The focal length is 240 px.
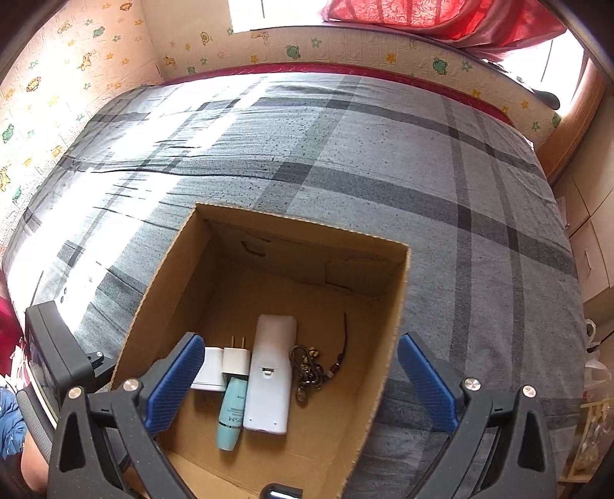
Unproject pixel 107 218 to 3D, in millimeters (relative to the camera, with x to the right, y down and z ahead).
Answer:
(-446, -110, 393)

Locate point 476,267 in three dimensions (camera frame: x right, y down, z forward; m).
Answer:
(0.257, 0.001, 0.283)

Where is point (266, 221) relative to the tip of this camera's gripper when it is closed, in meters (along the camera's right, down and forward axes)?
(-0.035, -0.077, 0.083)

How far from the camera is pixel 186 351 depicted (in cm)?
9.3

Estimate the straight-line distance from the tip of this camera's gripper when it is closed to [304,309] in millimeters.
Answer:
148

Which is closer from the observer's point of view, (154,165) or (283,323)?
(283,323)

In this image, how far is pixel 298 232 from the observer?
20.9 centimetres

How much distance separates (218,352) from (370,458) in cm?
21.0

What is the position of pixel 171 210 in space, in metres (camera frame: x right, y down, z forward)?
(-0.244, -0.105, 0.383)

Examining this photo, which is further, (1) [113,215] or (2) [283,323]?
(1) [113,215]

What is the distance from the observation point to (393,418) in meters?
0.209

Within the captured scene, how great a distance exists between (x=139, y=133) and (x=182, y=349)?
865mm

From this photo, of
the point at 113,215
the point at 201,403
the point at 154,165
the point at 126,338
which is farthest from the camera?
the point at 154,165

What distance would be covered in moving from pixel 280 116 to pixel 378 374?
0.574m

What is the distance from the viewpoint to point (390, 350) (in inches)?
5.89

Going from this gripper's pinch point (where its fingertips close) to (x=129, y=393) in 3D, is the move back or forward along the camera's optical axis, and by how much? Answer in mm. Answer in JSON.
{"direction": "back", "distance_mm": 71}

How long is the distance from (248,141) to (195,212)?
316mm

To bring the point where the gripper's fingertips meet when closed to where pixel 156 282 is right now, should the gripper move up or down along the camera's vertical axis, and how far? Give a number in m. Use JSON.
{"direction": "up", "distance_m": 0.021}

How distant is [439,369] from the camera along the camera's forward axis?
76mm

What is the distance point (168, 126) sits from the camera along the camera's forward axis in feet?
1.823

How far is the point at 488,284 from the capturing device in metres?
0.269

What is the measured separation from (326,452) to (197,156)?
1.930ft

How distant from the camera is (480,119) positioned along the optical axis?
1.530ft

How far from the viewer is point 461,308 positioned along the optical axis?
0.259 metres

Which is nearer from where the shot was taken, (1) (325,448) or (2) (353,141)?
(1) (325,448)

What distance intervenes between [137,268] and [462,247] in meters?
0.523

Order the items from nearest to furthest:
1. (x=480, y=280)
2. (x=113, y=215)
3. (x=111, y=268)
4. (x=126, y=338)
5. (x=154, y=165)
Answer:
(x=126, y=338) → (x=480, y=280) → (x=111, y=268) → (x=113, y=215) → (x=154, y=165)
